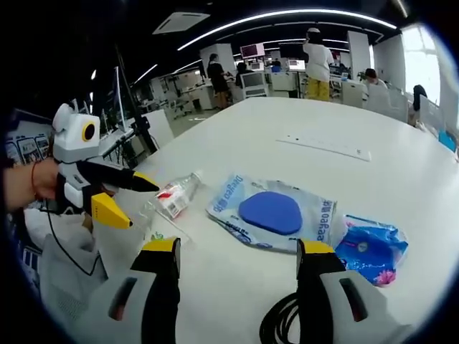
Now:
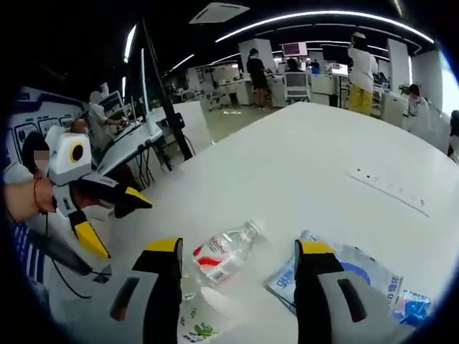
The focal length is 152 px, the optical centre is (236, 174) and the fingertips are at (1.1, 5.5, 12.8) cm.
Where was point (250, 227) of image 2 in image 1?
[194, 175]
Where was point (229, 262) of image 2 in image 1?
[179, 198]
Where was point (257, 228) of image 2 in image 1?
[199, 177]
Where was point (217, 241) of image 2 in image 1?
[171, 184]
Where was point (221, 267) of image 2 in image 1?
[173, 200]
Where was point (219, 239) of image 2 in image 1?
[172, 183]
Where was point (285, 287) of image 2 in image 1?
[220, 211]
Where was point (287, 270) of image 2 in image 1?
[220, 199]
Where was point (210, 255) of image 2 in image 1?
[165, 191]
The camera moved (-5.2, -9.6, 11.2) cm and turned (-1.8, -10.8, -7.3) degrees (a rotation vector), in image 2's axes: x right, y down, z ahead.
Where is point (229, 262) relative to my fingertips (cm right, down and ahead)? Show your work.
Match in image 1: (179, 198)
Lens distortion: too large to triangulate
Estimated depth ≈ 17.5 cm
Right of the camera ≈ -1.0 cm
Down from the camera ≈ 11.7 cm
From the fingertips = (right, down, depth) - fingertips = (-1.0, 11.7, 17.5) - (1.1, 5.5, 12.8) = (-2.1, 6.2, 4.7) cm
Is that point where the fingertips would close? no
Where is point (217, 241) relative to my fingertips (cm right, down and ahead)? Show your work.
Match in image 1: (171, 184)
Lens distortion: too large to triangulate
Estimated depth ≈ 19.4 cm
Right of the camera ≈ -2.6 cm
Down from the camera ≈ 9.3 cm
From the fingertips = (right, down, depth) - fingertips = (-2.6, 9.3, 19.4) - (1.1, 5.5, 12.8) = (-3.7, 3.8, 6.6) cm
Is that point where the fingertips would close? no
